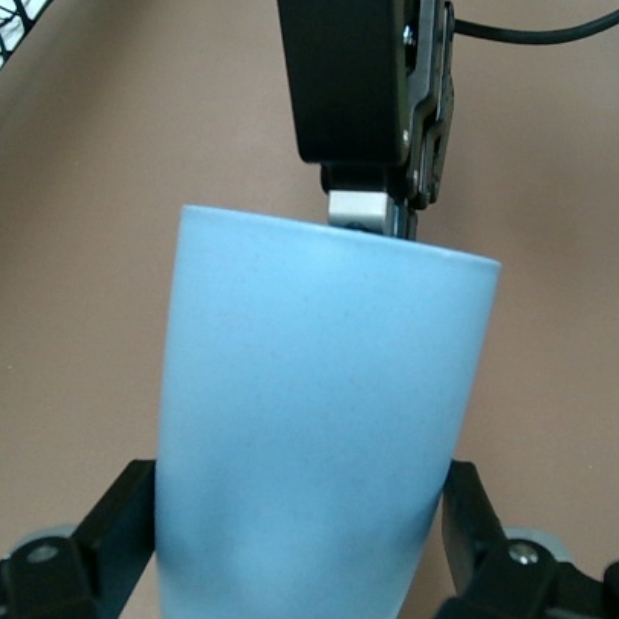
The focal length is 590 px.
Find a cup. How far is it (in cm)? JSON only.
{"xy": [323, 350], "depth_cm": 13.0}
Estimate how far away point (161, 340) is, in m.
0.508
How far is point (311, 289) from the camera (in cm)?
12.8
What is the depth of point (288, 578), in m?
0.145
